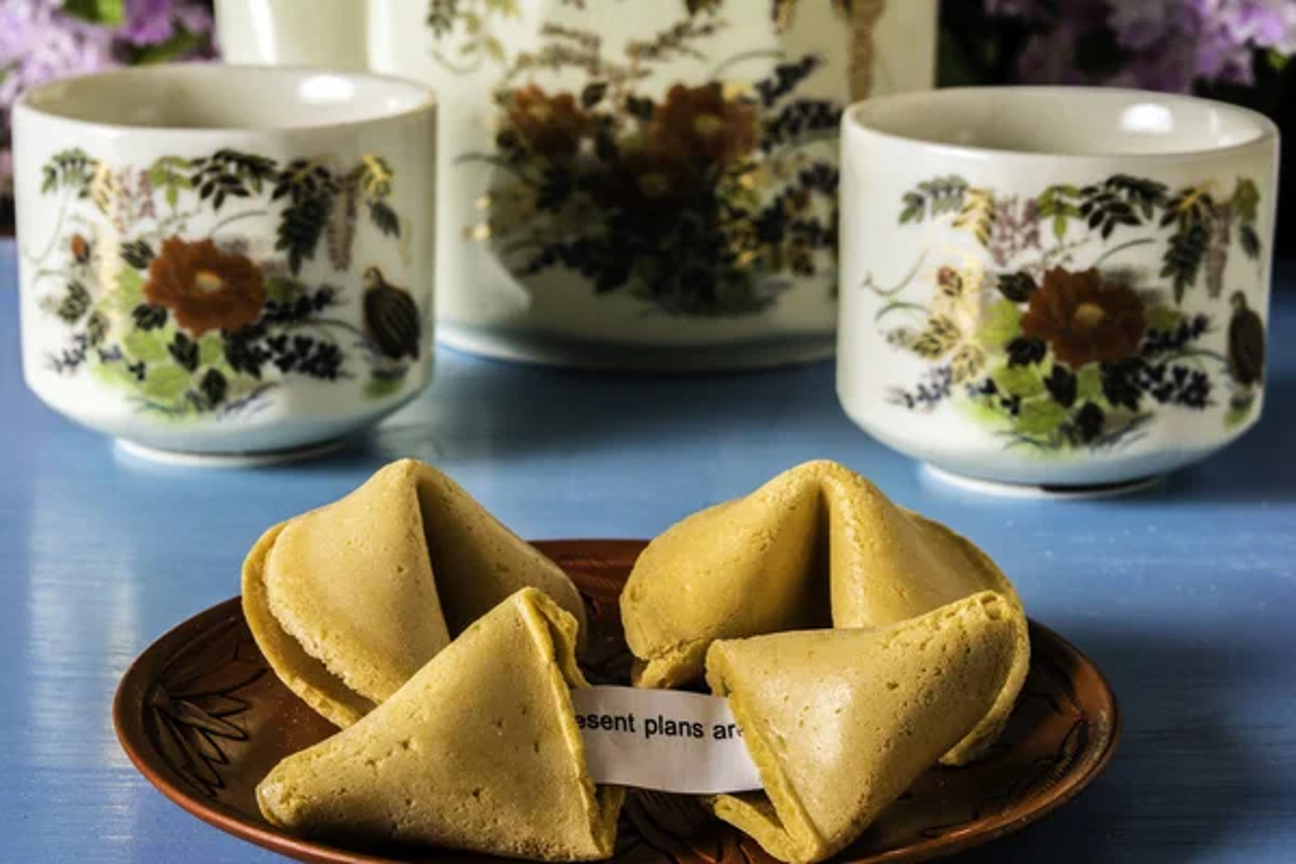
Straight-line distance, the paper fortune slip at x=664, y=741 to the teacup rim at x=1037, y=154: 6.2 in.
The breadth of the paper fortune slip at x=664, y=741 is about 0.5 in.
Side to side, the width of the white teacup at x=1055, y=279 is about 2.9 in.
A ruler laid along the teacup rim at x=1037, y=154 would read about 3.1 in.
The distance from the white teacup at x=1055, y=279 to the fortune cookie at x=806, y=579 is 3.9 in.
